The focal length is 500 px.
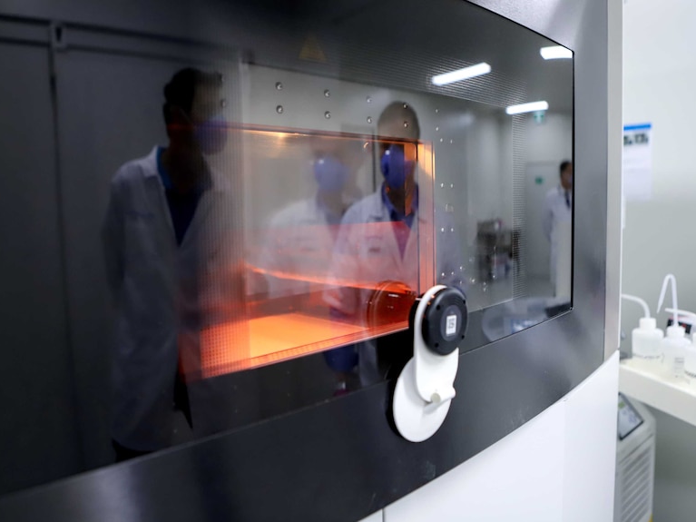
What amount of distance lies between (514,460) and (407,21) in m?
0.59

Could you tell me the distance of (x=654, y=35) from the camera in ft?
5.37

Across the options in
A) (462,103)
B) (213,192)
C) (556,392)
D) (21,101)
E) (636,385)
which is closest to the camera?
(21,101)

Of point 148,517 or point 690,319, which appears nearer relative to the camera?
point 148,517

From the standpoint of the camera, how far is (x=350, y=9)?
461 millimetres

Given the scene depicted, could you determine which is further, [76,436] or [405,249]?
[405,249]

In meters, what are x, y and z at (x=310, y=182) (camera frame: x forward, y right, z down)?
(0.46, -0.03, -0.07)

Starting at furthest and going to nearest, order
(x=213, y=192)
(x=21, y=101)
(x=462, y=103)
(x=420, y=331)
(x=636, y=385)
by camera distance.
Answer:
(x=636, y=385), (x=462, y=103), (x=420, y=331), (x=213, y=192), (x=21, y=101)

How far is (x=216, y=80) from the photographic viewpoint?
379mm

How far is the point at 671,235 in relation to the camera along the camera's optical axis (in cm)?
167

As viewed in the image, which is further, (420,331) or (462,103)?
(462,103)

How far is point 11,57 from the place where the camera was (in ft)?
0.98

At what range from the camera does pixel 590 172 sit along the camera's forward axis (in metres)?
0.84

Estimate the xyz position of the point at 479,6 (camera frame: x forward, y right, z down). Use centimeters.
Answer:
(60, 16, -30)

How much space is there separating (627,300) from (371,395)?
5.11 feet

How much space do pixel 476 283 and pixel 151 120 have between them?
43 centimetres

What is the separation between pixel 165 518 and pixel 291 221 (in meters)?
0.25

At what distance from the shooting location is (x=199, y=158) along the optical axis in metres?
0.37

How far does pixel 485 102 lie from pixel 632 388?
0.98 metres

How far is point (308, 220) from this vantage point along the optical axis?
1.50ft

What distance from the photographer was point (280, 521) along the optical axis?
16.8 inches

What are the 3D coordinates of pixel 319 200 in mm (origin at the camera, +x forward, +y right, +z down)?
(466, -26, -56)

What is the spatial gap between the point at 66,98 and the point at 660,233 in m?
1.84
